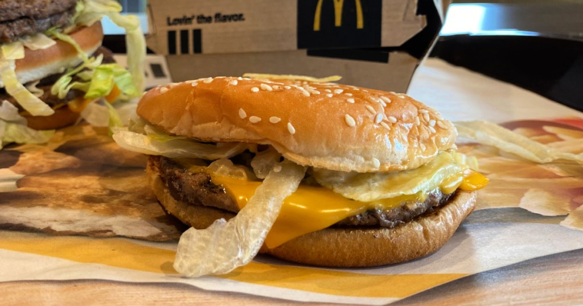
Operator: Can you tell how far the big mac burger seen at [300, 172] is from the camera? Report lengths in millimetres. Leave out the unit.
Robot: 223
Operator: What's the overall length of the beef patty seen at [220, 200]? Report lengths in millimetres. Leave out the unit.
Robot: 92
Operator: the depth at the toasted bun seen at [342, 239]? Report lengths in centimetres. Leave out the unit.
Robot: 21.7
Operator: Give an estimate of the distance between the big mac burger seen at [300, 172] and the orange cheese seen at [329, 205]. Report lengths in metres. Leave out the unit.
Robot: 0.015
